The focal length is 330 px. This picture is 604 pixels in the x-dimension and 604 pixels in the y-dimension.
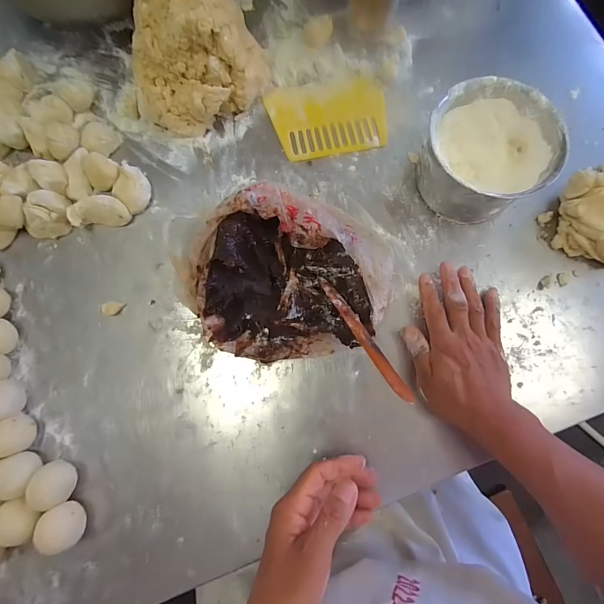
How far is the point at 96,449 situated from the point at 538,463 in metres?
0.47

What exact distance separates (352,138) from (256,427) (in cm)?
40.3

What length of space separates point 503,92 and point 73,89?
558mm

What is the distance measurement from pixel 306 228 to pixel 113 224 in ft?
0.82

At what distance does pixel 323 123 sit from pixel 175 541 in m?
0.55

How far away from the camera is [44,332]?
16.69 inches

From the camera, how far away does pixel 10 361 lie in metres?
0.41

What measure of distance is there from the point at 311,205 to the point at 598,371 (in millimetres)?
404

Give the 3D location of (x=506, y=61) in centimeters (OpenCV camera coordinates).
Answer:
(31.5, -36.9, 47.5)

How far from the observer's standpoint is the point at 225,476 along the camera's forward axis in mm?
379

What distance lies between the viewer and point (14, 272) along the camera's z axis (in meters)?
0.44

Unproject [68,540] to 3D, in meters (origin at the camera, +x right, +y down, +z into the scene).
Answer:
(-0.236, 0.241, 0.357)

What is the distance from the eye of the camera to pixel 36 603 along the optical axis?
1.195 ft

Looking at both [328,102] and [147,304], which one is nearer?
[147,304]

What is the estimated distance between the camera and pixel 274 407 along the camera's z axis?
1.298 feet

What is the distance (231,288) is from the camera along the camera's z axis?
38.5 cm

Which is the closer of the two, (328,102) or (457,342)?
(457,342)

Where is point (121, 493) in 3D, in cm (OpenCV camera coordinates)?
(-19.9, 21.2, 38.5)

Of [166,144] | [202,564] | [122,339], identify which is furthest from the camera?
[166,144]

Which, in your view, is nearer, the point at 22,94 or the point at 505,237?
the point at 505,237

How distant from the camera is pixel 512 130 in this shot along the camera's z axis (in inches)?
15.41

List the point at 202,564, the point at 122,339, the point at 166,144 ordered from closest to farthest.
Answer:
the point at 202,564, the point at 122,339, the point at 166,144

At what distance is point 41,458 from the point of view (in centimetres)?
38.9
